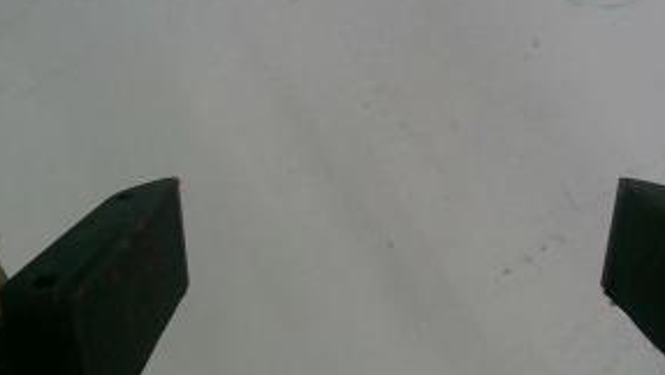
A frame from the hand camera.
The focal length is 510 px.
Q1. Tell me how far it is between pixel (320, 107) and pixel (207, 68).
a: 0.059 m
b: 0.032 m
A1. a

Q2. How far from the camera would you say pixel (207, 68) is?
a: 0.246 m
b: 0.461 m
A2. a

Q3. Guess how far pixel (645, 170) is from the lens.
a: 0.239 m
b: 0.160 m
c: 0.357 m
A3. a

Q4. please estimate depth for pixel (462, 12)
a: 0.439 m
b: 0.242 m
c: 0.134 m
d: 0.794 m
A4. b

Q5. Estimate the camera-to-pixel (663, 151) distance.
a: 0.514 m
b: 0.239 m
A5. b

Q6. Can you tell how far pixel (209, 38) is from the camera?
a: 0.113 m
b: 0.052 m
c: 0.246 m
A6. c

